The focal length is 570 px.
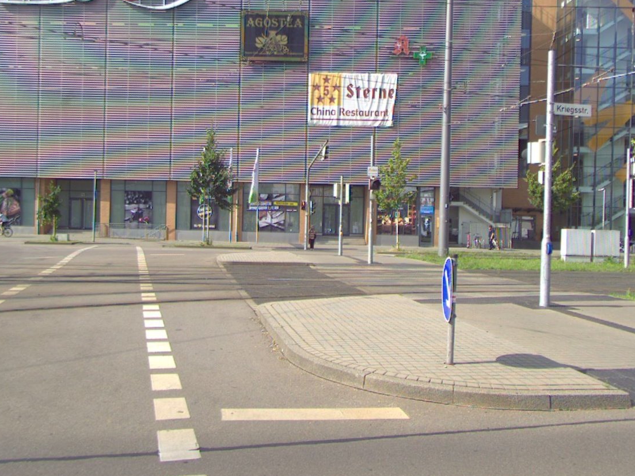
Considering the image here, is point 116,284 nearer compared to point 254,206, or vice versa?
point 116,284

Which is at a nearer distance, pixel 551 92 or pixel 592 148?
pixel 551 92

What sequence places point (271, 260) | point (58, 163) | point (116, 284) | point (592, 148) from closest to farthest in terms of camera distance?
point (116, 284) < point (271, 260) < point (58, 163) < point (592, 148)

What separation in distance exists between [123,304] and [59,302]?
1.08 meters

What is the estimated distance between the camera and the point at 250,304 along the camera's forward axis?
900 centimetres

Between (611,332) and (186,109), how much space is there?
40696 millimetres

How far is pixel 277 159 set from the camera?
4453cm

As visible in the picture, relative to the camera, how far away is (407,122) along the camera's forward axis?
149 ft

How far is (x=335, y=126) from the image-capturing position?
1752 inches

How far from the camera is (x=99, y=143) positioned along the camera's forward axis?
44351 millimetres

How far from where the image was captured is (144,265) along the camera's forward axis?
1573cm

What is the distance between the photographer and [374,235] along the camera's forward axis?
45.5m

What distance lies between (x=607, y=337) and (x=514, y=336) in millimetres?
1124

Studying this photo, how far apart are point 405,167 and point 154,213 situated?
20.3 meters

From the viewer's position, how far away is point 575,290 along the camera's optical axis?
11991 millimetres

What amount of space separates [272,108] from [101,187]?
49.2ft

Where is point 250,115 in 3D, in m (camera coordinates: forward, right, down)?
(44.69, -5.34, -9.32)

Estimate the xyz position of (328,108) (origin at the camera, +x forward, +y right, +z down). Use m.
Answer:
(44.41, 0.79, -9.79)

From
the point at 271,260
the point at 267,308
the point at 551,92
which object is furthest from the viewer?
the point at 271,260

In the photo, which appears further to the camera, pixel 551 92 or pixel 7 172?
pixel 7 172

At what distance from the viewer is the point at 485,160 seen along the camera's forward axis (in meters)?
45.2

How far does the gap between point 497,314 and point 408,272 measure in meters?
7.40

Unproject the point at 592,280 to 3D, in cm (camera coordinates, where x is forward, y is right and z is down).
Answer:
(1535, 717, 106)
